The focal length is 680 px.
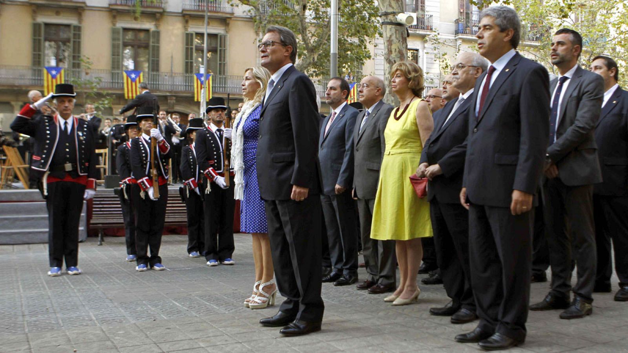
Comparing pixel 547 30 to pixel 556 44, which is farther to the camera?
pixel 547 30

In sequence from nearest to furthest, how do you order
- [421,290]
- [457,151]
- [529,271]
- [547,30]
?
[529,271] < [457,151] < [421,290] < [547,30]

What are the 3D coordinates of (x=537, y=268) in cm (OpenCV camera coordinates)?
(257, 105, 778)

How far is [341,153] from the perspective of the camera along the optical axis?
803cm

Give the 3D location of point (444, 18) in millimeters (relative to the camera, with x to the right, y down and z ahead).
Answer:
(8897, -10738, 45969)

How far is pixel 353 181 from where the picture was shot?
296 inches

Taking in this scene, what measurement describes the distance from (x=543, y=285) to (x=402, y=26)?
6.85m

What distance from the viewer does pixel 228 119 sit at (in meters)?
12.0

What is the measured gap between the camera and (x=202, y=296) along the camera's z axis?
686cm

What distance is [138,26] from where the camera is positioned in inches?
1550

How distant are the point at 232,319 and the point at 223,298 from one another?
43.1 inches

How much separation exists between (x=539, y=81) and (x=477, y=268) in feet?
4.53

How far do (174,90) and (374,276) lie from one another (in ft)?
112

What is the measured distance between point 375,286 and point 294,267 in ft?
6.25

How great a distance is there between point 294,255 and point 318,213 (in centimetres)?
40

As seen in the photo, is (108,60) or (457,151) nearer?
(457,151)

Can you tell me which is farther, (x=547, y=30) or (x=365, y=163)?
(x=547, y=30)

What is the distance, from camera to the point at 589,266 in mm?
5848

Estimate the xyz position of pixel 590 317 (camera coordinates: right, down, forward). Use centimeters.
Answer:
(232, 118, 568)

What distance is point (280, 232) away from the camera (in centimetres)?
553

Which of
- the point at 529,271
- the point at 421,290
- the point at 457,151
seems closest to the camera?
the point at 529,271

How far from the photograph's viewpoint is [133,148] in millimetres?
9500

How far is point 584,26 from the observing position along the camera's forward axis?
3209 centimetres
